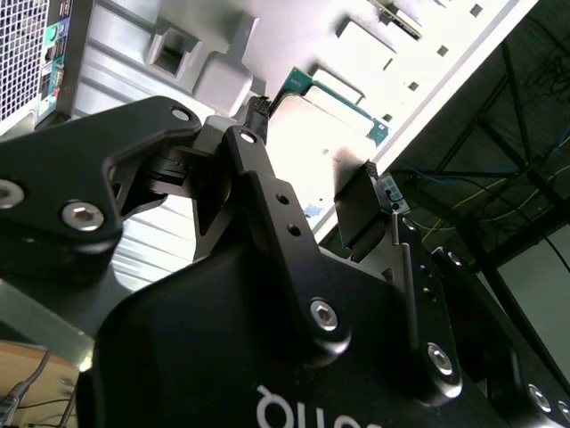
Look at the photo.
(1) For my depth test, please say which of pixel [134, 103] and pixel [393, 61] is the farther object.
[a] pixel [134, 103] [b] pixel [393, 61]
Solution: [b]
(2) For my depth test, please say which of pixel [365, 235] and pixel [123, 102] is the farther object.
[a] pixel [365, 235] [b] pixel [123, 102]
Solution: [b]
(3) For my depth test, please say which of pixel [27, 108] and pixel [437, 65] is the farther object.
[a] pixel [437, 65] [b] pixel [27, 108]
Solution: [a]
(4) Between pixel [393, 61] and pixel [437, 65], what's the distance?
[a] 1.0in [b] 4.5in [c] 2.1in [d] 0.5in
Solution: [c]
